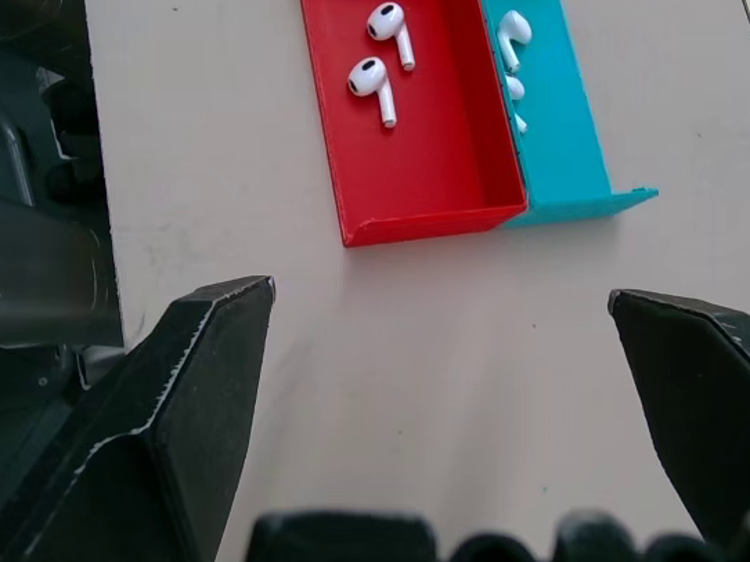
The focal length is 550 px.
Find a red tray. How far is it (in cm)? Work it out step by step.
Position in the image: (437, 175)
Edge pixels: (317, 95), (493, 64)
Apparent size = √((493 − 317)² + (95 − 64)²) = 179 px
True size ≈ 7.8 cm
Depth = focal length × true size ÷ apparent size = 550 × 7.8 ÷ 179 = 24.0 cm
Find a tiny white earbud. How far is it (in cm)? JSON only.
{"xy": [515, 29], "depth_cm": 27.0}
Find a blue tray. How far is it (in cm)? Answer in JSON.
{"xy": [561, 154], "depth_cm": 26.7}
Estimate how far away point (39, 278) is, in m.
0.337
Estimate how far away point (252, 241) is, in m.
0.213
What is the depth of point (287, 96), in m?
0.233
